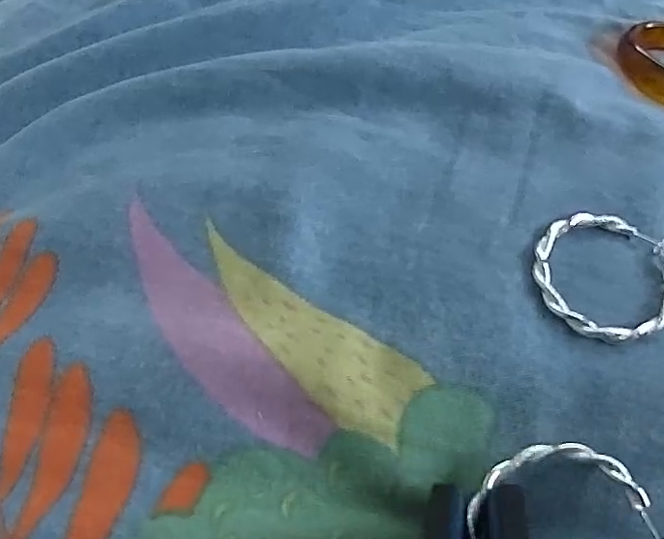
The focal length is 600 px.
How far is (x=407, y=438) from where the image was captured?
0.117 metres

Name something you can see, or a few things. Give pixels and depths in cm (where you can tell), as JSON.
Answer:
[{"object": "blue bedspread", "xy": [290, 101], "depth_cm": 18.5}, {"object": "twisted silver hoop earring", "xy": [582, 468]}]

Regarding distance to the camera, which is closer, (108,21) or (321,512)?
(321,512)

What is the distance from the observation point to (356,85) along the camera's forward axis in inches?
7.35

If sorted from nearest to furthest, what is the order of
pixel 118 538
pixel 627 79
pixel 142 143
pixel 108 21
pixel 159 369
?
pixel 118 538 → pixel 159 369 → pixel 142 143 → pixel 627 79 → pixel 108 21

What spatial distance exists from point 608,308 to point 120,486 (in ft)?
0.395

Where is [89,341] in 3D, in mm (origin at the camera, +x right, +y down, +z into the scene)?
(-61, 16, 138)

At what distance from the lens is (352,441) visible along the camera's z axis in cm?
11.8

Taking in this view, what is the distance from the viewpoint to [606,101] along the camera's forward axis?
0.603ft

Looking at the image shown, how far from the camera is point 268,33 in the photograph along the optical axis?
0.216 m

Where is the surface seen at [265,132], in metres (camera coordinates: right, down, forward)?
(-0.021, -0.041, 0.177)

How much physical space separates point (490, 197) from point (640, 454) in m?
0.078

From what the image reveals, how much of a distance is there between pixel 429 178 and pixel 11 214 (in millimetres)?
129

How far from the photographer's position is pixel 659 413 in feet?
0.380

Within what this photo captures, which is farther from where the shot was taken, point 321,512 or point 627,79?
point 627,79

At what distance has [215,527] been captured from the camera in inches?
4.29

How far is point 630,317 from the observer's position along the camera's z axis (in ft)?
0.432

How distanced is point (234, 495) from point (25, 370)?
66mm
